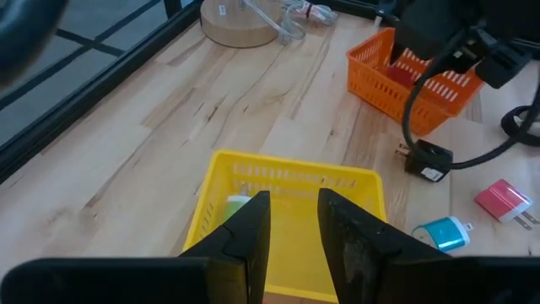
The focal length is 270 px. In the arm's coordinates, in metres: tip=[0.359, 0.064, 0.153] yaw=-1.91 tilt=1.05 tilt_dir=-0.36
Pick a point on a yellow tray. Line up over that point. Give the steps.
Yellow tray: at (252, 169)
Going straight down, the gripper lands at: (275, 298)
Gap right in the picture: about -0.024 m
Gap up in the picture: about 0.102 m
Picture right, in the arm's axes = (cos(yaw), sin(yaw)) = (cos(-1.91), sin(-1.91)) = (-0.333, -0.943)
Picture up, in the arm's axes = (-sin(yaw), cos(yaw)) = (0.943, -0.333)
Move = gap right * picture right + gap up * picture up = -0.024 * (-0.333, -0.943) + 0.102 * (0.943, -0.333) = (0.104, -0.011) m
New position = tip + move = (0.359, 0.064) + (0.104, -0.011) = (0.463, 0.053) m
Length of the move = sqrt(0.104^2 + (-0.011)^2) = 0.105 m
Lined up to begin with (within 0.02 m)? 0.105 >= 0.02, so no
